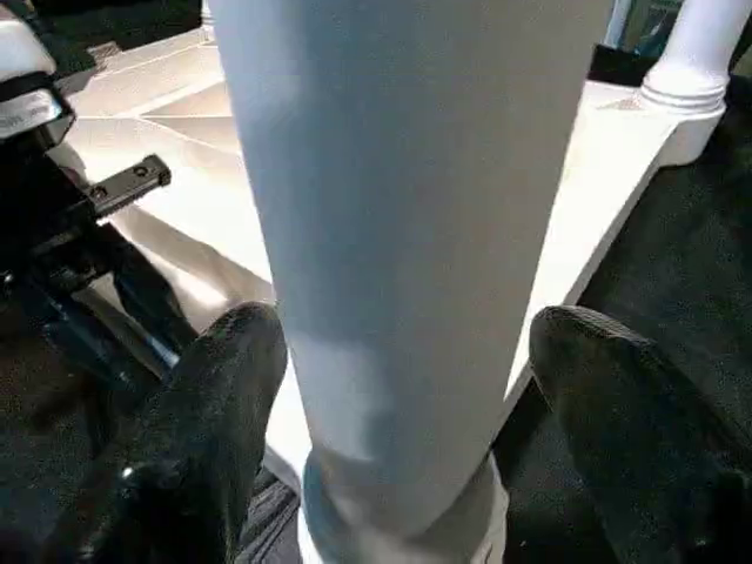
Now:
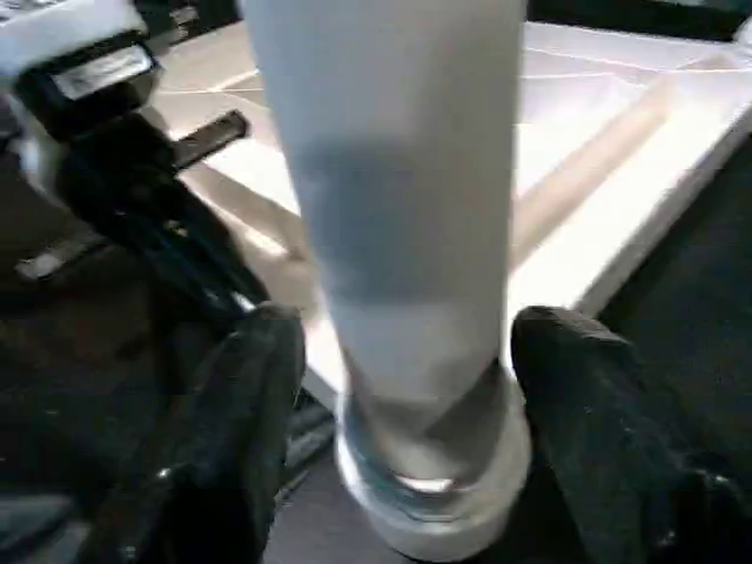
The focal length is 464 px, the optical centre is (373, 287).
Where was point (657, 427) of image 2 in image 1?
on the gripper
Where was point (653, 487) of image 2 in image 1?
on the gripper
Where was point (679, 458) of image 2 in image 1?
on the gripper
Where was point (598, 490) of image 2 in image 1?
on the gripper
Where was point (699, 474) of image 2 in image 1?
on the gripper
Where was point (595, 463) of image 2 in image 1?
on the gripper
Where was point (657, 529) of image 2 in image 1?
on the gripper
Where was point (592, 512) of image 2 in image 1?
on the gripper
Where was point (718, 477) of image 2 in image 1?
on the gripper
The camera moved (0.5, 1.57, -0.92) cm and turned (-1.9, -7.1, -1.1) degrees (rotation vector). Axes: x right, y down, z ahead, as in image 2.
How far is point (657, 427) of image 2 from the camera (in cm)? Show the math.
Same point in image 1: it moves with the camera, so can't triangulate
Depth by eye ≈ 6.2 cm
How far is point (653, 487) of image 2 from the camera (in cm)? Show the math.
Same point in image 1: it moves with the camera, so can't triangulate
Depth by eye ≈ 5.8 cm
